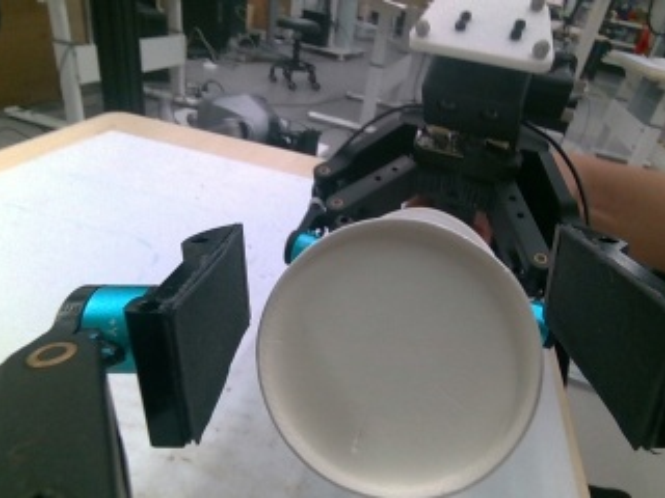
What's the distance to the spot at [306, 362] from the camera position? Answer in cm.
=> 9.6 centimeters
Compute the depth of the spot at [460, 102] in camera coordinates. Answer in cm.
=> 18.3 centimeters
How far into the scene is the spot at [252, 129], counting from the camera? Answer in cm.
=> 188.0 centimeters
